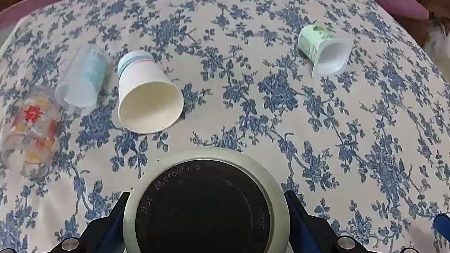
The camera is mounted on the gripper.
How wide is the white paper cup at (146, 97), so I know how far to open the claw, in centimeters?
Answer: 6.6 centimeters
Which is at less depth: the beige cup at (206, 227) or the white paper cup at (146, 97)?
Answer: the beige cup
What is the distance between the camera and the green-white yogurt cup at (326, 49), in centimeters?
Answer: 28.4 centimeters
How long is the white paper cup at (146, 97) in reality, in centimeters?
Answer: 9.3 centimeters
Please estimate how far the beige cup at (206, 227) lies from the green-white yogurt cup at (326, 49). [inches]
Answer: 11.5 inches
